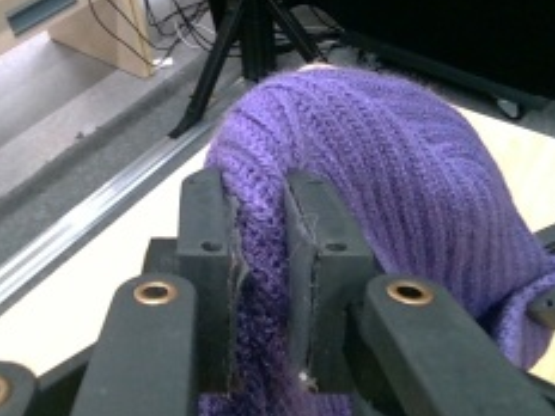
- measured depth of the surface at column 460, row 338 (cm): 6.6
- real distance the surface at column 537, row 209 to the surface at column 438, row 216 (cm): 35.5
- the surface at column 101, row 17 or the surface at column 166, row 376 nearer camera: surface at column 166, row 376
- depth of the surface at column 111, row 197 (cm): 130.0
